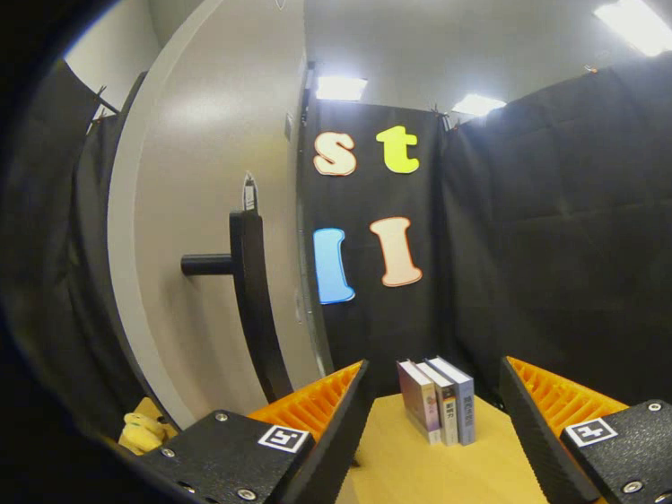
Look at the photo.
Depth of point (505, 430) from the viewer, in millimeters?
roughly 524 mm
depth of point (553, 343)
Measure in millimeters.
roughly 736 mm
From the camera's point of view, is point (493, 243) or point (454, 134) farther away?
point (454, 134)
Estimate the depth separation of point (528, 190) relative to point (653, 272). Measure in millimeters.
roughly 421 mm
